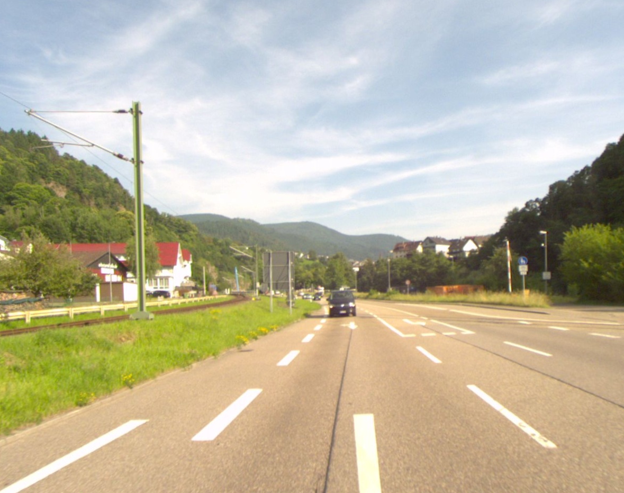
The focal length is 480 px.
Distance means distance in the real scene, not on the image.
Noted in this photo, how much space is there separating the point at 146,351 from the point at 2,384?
597 centimetres

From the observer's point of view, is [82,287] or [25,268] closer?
[25,268]

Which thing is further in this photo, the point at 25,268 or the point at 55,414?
the point at 25,268

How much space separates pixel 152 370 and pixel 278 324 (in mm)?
14482

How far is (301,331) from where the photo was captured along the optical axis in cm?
2286

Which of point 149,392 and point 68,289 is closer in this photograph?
point 149,392

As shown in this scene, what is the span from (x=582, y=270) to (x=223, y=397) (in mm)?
39204

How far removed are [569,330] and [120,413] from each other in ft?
51.0

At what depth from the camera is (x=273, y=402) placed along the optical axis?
7672mm

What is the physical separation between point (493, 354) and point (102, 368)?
8.81 m

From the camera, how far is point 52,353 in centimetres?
992

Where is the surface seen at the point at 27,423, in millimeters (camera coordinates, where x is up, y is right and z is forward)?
(-2318, -3652, 6365)

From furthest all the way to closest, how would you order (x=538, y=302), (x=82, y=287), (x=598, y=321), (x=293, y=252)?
1. (x=82, y=287)
2. (x=293, y=252)
3. (x=538, y=302)
4. (x=598, y=321)

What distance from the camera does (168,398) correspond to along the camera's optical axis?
8530 millimetres

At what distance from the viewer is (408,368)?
1023 cm

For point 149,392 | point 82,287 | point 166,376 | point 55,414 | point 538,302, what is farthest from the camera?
point 82,287

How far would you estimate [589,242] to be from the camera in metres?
39.2

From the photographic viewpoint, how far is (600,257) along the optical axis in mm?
38282

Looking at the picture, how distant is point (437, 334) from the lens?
57.8 ft

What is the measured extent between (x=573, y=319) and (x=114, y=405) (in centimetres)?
2060

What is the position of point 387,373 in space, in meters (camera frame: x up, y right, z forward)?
(-2.69, 1.63, 9.91)

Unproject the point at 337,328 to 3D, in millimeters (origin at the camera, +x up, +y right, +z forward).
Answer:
(-4110, 1362, 23574)

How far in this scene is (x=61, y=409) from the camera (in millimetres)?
7013
